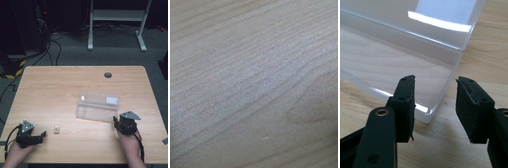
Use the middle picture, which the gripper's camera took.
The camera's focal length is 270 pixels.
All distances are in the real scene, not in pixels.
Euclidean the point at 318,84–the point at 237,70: 34 millimetres
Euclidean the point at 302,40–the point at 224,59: 37 millimetres
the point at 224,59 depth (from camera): 117 millimetres
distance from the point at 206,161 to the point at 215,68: 39 millimetres
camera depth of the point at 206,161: 97 millimetres
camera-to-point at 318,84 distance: 116 millimetres
